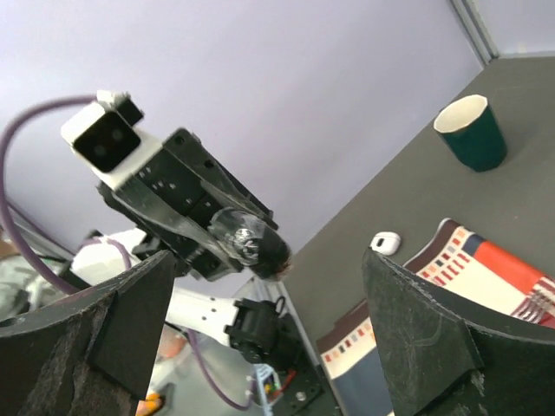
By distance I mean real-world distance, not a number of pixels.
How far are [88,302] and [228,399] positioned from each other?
1.844ft

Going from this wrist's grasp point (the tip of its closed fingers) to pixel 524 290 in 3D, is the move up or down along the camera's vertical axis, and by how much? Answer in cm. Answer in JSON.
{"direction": "down", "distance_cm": 7.8}

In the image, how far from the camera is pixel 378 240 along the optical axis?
2.061 feet

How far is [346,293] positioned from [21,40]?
74.6 centimetres

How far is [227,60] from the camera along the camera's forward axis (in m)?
0.694

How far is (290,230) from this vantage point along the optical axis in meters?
0.869

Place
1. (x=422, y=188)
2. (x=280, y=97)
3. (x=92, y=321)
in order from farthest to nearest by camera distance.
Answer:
(x=280, y=97), (x=422, y=188), (x=92, y=321)

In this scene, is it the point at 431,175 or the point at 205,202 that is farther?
the point at 431,175

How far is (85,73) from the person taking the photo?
2.110ft

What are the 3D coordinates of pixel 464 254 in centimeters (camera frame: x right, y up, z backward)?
(27.9, -6.5, -50.3)

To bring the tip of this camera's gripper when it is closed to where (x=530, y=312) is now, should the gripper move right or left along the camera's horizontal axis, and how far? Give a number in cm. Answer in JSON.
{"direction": "right", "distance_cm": 30.2}

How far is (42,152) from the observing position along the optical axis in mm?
676

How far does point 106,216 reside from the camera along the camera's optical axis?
0.752 m

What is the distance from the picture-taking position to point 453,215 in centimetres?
57.3

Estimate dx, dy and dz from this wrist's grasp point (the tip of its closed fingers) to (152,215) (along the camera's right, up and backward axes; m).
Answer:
(-0.086, 0.017, -0.093)

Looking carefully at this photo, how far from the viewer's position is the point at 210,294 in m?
0.898

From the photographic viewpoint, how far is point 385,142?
0.841 m

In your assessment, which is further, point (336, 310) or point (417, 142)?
point (417, 142)

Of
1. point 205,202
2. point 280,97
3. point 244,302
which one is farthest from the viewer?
point 280,97

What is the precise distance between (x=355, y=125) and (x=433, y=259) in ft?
1.284

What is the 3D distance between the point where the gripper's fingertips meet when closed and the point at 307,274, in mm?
623

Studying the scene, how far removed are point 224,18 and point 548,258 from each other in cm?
67.3

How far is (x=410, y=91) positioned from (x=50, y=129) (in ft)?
2.597

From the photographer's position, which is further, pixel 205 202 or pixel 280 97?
pixel 280 97

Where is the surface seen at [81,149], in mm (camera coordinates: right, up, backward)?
(-146, 46, -250)

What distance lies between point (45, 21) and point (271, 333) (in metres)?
0.675

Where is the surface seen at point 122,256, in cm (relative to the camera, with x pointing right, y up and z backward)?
(-20.6, -6.2, -45.1)
